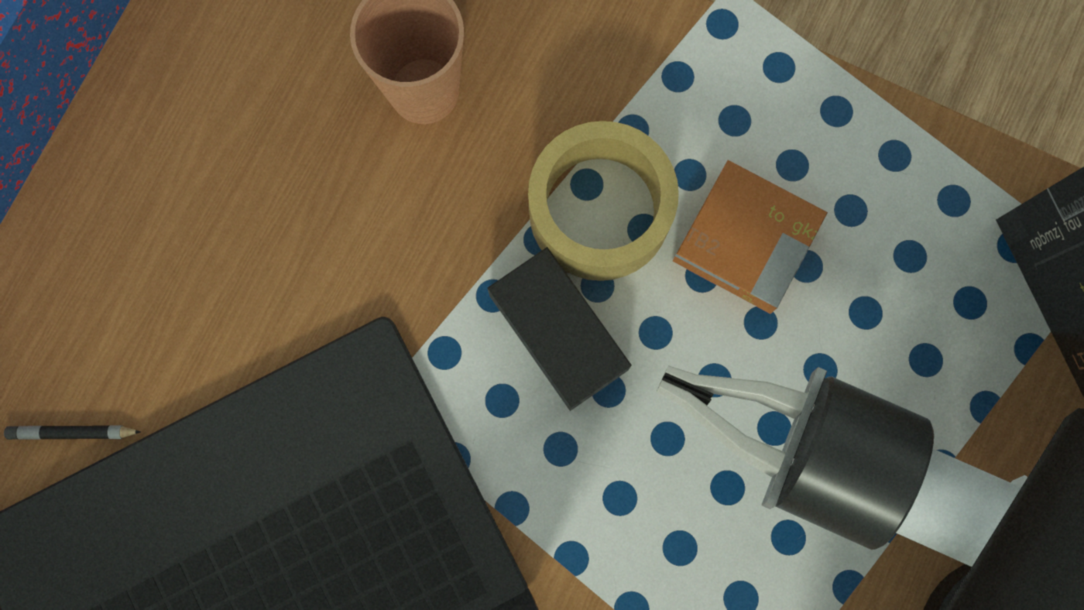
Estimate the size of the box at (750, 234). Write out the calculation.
Real size ≈ 8.0 cm
Edge pixels: (723, 287), (777, 186)
Apparent size = √((777 − 723)² + (287 − 186)²) = 115 px
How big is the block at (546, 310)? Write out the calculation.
Real size ≈ 9.8 cm
Edge pixels: (516, 267), (601, 389)
Apparent size = √((601 − 516)² + (389 − 267)²) = 149 px
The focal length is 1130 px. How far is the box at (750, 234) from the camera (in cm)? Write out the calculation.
Depth = focal length × real size ÷ apparent size = 1130 × 8.0 ÷ 115 = 78.6 cm
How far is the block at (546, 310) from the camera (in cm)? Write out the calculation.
Depth = focal length × real size ÷ apparent size = 1130 × 9.8 ÷ 149 = 74.3 cm
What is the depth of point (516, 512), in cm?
76.2
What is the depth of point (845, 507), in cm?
61.2
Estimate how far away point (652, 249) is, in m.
0.74
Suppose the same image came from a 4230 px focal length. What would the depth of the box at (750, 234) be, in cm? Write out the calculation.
Depth = focal length × real size ÷ apparent size = 4230 × 8.0 ÷ 115 = 294.3 cm
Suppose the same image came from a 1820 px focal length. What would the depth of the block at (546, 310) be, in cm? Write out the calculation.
Depth = focal length × real size ÷ apparent size = 1820 × 9.8 ÷ 149 = 119.7 cm
